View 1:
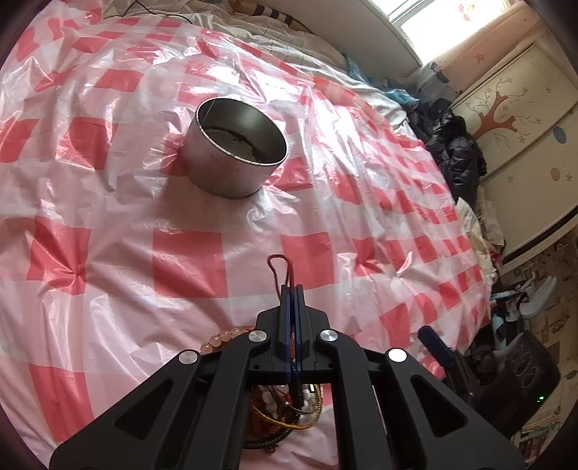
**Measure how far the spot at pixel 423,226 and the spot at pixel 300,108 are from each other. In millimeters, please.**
356 mm

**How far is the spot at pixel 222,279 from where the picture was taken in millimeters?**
163 mm

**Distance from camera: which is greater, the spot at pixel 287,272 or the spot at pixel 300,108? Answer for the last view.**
the spot at pixel 300,108

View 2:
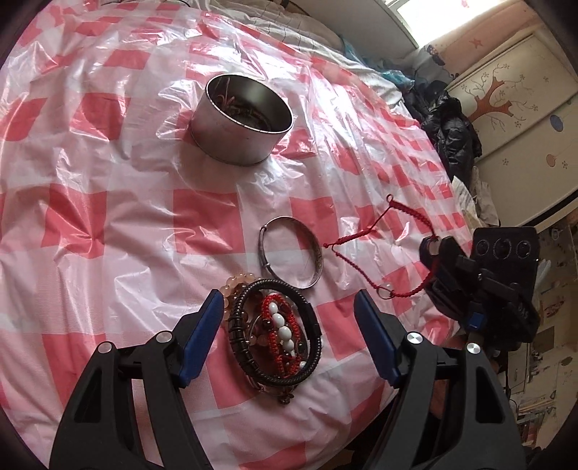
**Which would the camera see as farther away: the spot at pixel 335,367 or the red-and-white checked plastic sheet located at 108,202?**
the spot at pixel 335,367

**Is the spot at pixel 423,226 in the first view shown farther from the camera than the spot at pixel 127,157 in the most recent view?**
yes

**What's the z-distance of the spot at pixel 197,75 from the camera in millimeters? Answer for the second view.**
219 mm

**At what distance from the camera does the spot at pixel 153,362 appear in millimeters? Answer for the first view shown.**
103 mm

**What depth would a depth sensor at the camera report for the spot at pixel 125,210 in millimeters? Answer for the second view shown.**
132 mm

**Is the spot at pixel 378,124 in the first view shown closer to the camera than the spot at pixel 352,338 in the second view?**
no

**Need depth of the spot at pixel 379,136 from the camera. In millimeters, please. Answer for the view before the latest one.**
639 mm

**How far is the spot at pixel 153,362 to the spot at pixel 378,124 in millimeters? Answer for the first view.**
823 mm

